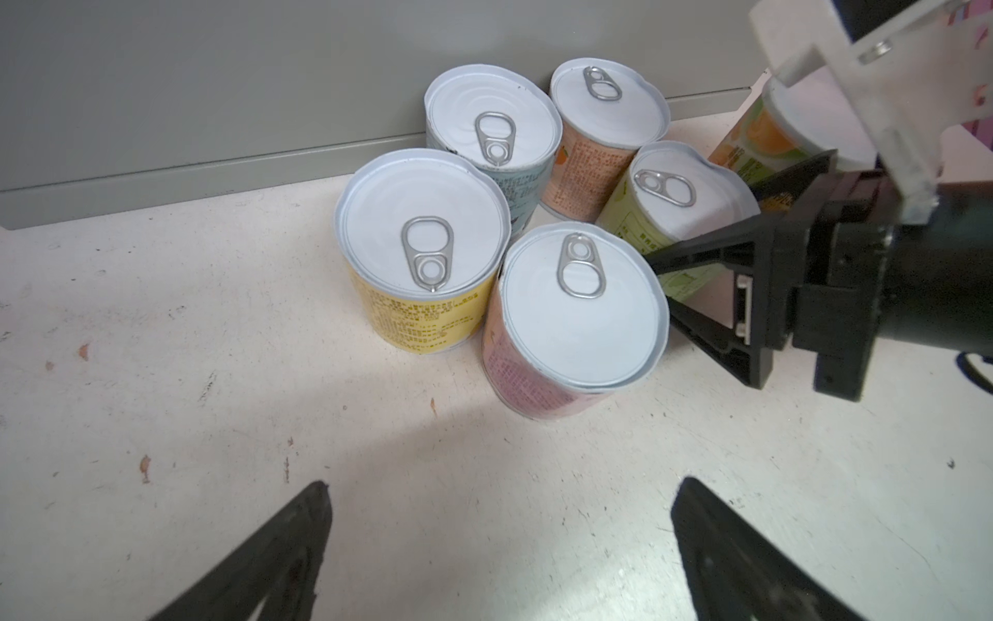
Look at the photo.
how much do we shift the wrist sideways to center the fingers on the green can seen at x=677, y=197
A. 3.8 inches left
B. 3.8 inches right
B.
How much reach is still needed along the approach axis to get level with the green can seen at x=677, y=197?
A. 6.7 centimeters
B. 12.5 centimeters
B.
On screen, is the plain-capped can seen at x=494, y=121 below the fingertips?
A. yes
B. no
B.
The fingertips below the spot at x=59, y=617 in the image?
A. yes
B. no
B.
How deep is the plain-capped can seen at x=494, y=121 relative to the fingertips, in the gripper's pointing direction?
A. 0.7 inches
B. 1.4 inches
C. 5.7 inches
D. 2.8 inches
C.
